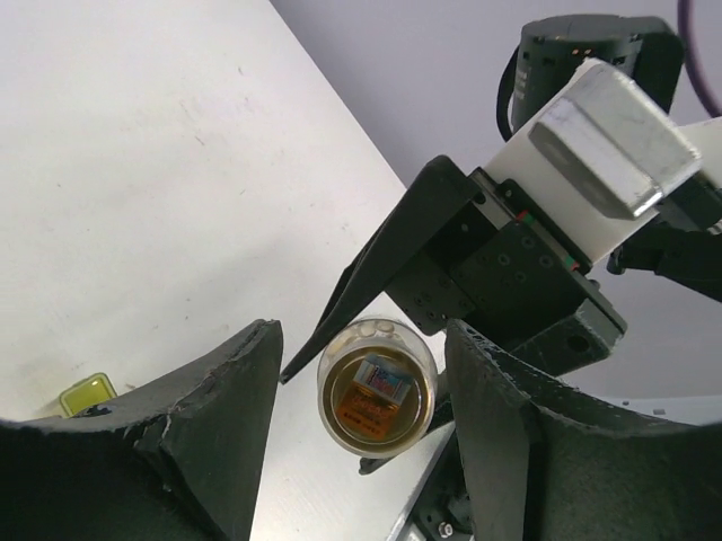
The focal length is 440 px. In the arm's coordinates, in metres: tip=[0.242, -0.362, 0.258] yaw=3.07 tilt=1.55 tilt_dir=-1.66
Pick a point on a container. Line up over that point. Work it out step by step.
Container: pixel (377, 369)
Where the gripper would land: (140, 468)
Error right in the image: about 0.009 m
Error up in the image: about -0.010 m (measured in the arm's xy plane; from this camera angle, the point appears above the landing spot)
Image right, in the arm's axes = (cos(yaw), sin(yaw)) = (cos(3.07), sin(3.07)) = (-0.997, 0.072)
Image up, in the arm's axes = (-sin(yaw), cos(yaw)) = (-0.072, -0.997)
Move = error right * image right + error up * image up = 0.009 * (-0.997, 0.072) + (-0.010) * (-0.072, -0.997) = (-0.008, 0.011) m
Target = tip + move = (0.242, -0.362) + (-0.008, 0.011) = (0.234, -0.351) m
Length of the move = sqrt((-0.008)^2 + 0.011^2) = 0.014 m
Lined up to begin with (within 0.02 m)? 0.014 < 0.02, so yes
